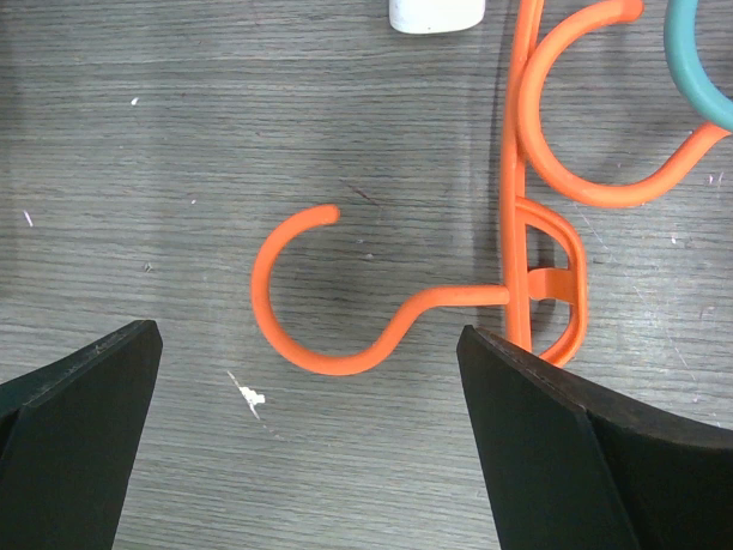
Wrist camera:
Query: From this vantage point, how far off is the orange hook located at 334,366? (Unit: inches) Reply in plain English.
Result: Roughly 7.2 inches from the viewpoint.
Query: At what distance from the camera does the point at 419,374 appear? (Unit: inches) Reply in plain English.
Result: Depth: 8.0 inches.
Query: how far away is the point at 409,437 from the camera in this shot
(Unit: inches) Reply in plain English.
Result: It's about 8.2 inches away.
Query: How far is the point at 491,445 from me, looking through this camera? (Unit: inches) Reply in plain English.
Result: Maybe 4.9 inches.
